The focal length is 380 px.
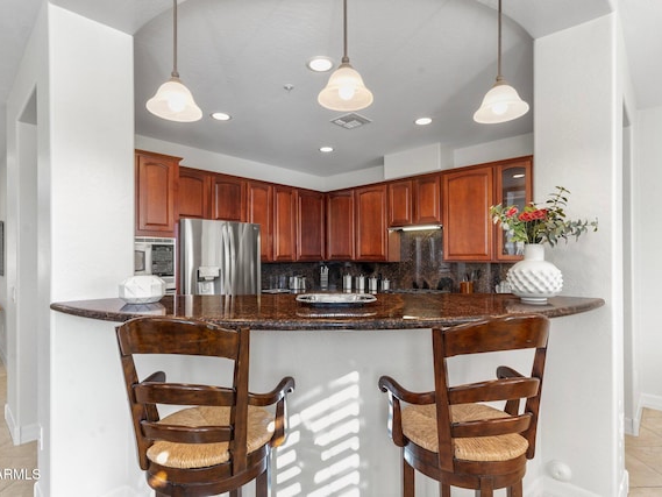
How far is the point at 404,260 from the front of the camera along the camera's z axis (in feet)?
16.2

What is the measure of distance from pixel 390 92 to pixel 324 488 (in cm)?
265

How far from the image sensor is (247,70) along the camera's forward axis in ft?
8.56

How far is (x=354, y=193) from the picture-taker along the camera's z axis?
16.8 ft

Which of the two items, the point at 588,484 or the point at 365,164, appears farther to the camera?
the point at 365,164

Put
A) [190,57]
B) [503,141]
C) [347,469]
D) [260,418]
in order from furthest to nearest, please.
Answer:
[503,141], [190,57], [347,469], [260,418]

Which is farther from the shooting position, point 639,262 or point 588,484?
point 639,262

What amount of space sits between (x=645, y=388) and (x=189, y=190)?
15.4 ft

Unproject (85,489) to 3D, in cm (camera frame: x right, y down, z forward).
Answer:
(-119, 116, 184)

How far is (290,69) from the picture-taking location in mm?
2583

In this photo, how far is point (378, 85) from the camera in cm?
285

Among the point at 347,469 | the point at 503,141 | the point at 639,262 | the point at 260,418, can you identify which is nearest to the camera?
the point at 260,418

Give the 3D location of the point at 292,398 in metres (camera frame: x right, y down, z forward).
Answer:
(-0.16, 0.64, 1.62)

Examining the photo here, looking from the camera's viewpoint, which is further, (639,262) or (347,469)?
(639,262)

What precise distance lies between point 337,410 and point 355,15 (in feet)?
6.47

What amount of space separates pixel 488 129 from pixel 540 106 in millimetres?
1861

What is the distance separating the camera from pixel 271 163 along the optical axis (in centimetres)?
514

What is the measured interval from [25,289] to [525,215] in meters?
3.24

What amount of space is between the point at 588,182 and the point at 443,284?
8.99ft

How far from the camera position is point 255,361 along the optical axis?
1.62 meters

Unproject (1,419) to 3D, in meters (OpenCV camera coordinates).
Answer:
(-2.78, 1.45, 3.22)

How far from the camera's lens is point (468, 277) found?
439cm

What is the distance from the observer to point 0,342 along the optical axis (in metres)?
5.15
